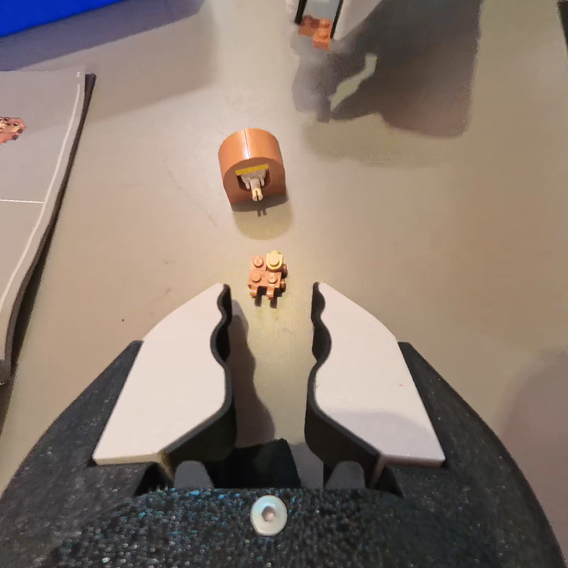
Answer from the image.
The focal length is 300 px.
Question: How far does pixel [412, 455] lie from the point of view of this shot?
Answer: 5.9 cm.

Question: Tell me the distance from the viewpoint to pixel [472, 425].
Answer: 6.7 cm.

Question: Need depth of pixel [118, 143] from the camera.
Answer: 18.8 cm.

